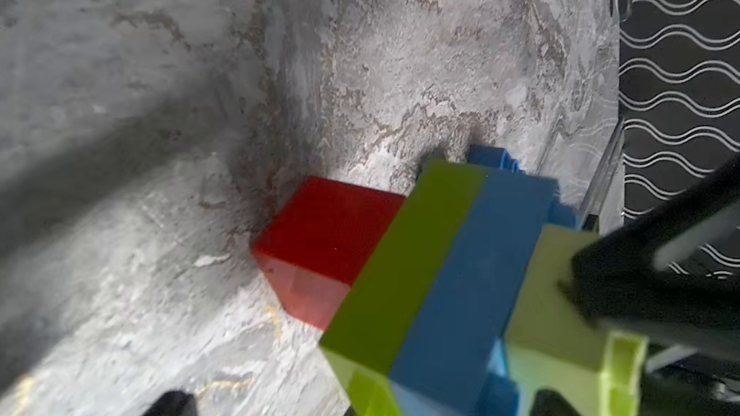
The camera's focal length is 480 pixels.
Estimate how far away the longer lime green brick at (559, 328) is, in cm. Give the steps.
Real size ~ 2.8 cm
Opposite edges: (510, 322), (646, 340)
Size in the image = sqrt((646 - 510)**2 + (340 - 322)**2) = 137 px
Distance = focal length * real size / size in the image = 480 * 2.8 / 137 = 9.8 cm
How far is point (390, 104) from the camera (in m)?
0.20
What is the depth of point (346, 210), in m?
0.14
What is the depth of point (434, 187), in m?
0.13
